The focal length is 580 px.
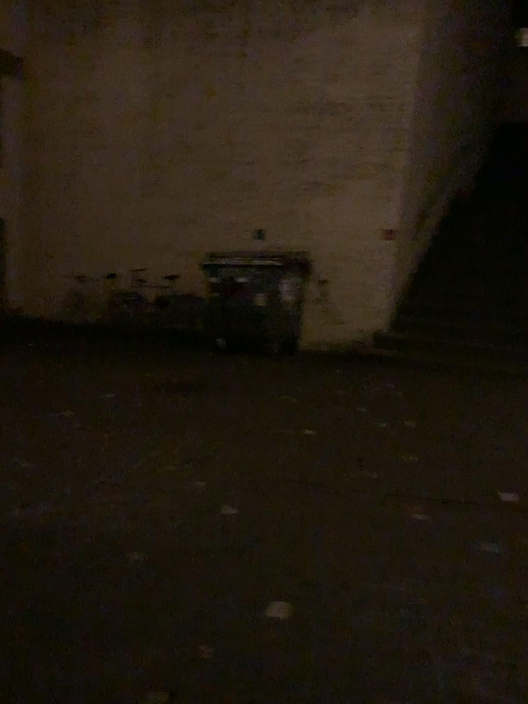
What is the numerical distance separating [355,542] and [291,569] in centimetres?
45

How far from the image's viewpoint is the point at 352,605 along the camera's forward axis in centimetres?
235

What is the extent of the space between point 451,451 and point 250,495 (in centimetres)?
166

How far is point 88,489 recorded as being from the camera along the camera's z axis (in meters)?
3.39

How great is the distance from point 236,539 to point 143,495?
75cm

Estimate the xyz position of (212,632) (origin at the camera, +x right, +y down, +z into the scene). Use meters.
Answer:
(-0.19, 1.05, 2.13)

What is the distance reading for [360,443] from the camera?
4.41m

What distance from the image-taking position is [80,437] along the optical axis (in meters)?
4.28

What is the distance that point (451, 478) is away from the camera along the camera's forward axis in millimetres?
3801

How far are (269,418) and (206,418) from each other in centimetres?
53

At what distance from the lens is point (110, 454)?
3.99 metres

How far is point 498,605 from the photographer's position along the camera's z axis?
2404 mm

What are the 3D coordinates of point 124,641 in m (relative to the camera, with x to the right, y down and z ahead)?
(-0.49, 1.05, 2.06)

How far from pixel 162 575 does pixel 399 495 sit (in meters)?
1.63

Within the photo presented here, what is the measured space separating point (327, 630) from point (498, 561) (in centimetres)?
105

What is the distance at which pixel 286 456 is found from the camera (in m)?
4.12

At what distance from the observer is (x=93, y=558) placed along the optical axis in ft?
8.60

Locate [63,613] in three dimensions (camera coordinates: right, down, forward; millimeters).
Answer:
(-755, 1017, 2207)
